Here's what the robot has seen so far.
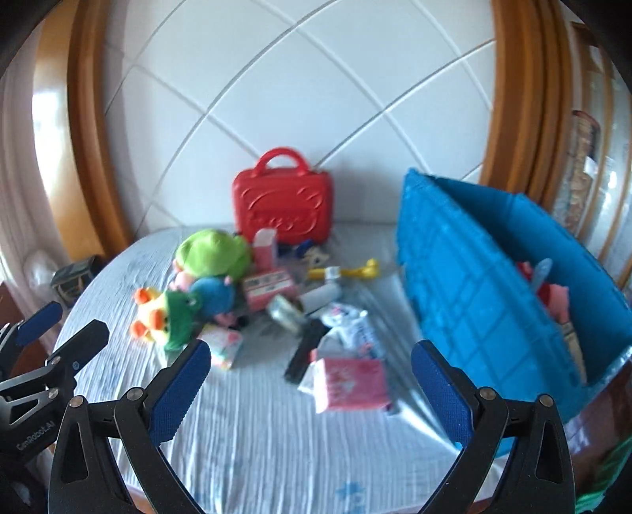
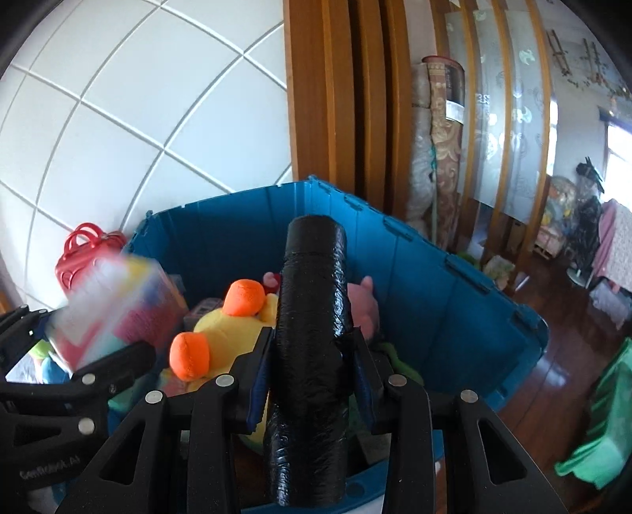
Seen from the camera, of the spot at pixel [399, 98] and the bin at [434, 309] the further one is the spot at pixel [399, 98].
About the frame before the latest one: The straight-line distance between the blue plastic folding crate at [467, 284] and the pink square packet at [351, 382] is 222 mm.
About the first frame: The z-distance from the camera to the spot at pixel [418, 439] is 302 mm.
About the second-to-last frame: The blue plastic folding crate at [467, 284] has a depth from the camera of 275 mm.
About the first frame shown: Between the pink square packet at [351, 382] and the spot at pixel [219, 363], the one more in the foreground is the pink square packet at [351, 382].
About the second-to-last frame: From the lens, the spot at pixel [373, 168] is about 784 mm away.
